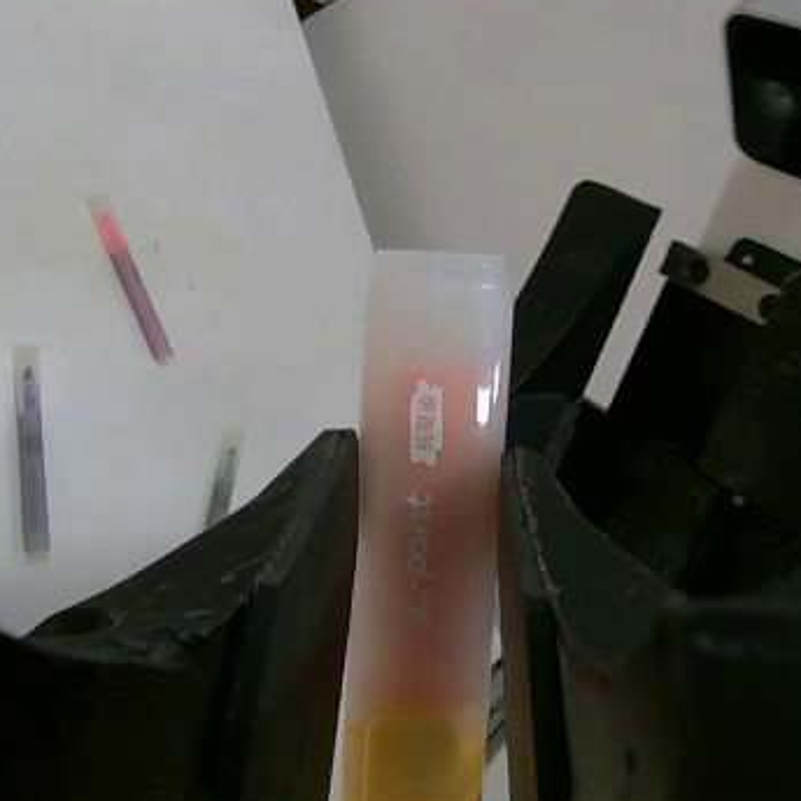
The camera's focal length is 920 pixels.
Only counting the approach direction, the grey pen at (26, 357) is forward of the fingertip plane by 23.7 centimetres.
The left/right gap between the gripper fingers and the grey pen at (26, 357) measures 23.9 centimetres left.
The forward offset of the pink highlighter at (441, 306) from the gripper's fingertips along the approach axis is 1.2 centimetres.
